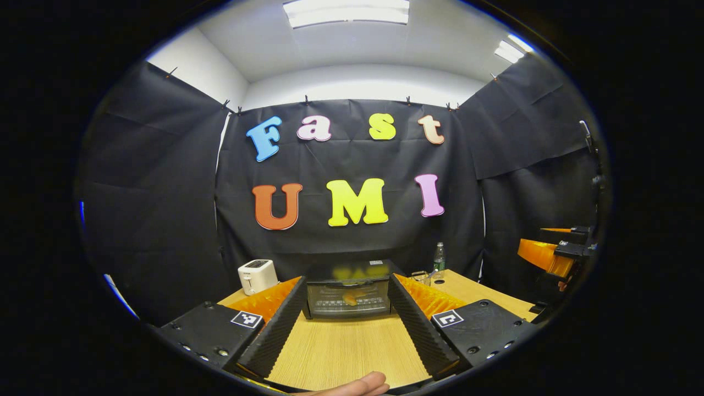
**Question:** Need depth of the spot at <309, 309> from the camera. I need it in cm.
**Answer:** I'd say 43.0 cm.

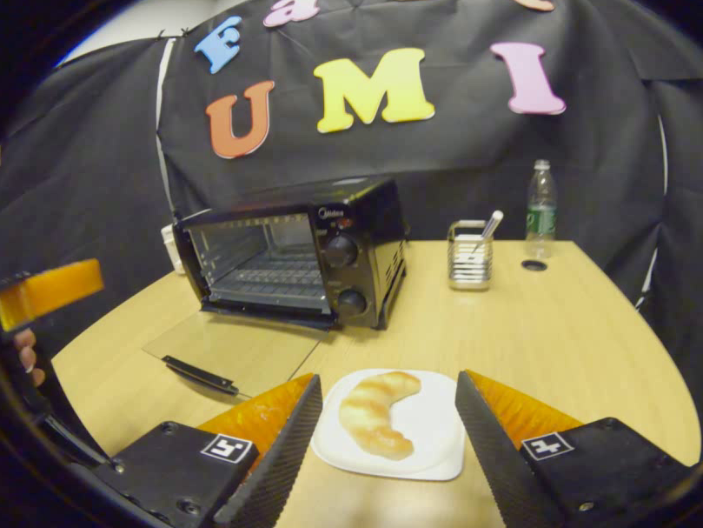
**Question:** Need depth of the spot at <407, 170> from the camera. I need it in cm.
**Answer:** I'd say 75.2 cm.

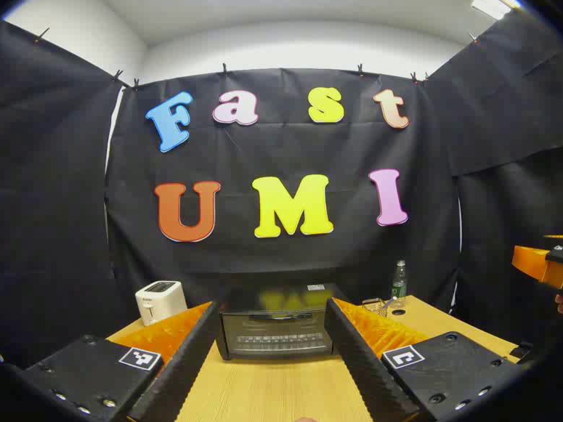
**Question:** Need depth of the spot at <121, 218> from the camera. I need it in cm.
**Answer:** I'd say 85.5 cm.

